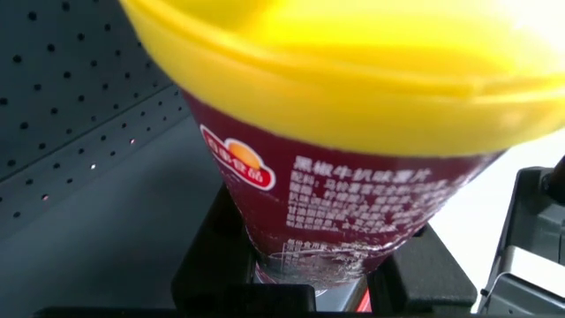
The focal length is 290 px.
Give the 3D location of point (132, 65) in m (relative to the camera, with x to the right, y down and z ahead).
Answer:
(-0.154, -0.100, 0.295)

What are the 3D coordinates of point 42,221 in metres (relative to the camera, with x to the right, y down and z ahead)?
(-0.237, 0.058, 0.281)

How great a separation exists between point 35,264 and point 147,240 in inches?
3.85

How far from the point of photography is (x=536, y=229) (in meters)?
0.49

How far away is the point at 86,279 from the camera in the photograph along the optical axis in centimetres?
28.3

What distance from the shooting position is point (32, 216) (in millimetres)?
275

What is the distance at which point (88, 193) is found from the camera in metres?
0.31

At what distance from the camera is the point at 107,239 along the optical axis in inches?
12.00

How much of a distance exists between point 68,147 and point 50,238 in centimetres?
9.2

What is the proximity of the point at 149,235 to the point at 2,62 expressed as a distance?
0.20m

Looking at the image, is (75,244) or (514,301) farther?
(514,301)

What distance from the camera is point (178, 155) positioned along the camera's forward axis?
1.218 ft

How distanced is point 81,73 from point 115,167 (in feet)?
0.37

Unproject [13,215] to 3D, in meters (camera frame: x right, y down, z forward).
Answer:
(-0.250, 0.049, 0.264)

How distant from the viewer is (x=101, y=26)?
9.97 inches

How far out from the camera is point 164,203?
0.34 meters

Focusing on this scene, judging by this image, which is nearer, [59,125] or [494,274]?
[59,125]

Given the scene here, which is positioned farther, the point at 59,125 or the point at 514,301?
the point at 514,301

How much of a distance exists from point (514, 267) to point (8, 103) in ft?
2.10

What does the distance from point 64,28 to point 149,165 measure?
0.16 metres

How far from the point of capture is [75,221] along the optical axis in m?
0.30
